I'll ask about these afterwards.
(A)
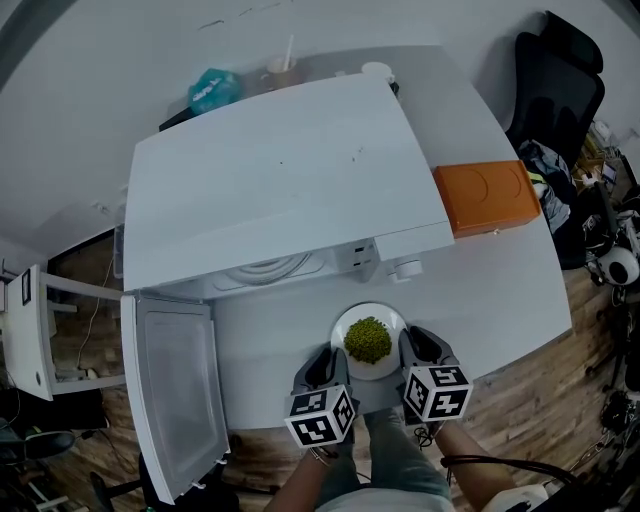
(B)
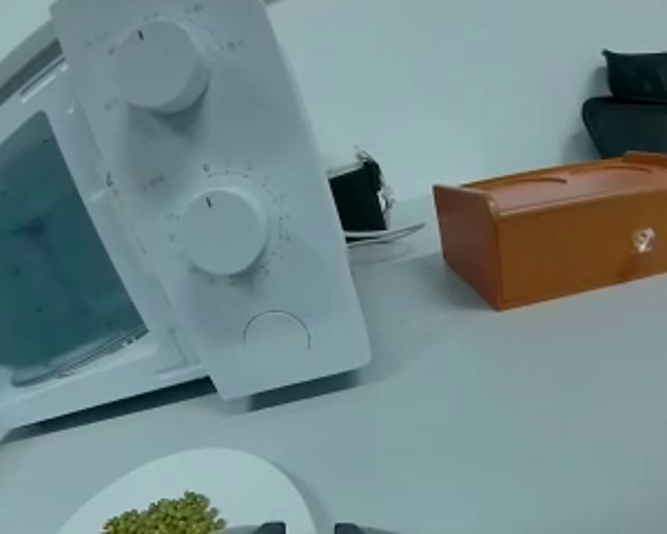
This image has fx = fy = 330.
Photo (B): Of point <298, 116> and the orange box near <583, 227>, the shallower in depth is point <298, 116>.
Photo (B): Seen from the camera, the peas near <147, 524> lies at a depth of 4.2 inches.
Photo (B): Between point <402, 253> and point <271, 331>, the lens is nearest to point <271, 331>.
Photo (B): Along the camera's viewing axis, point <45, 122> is 7.1 inches out.
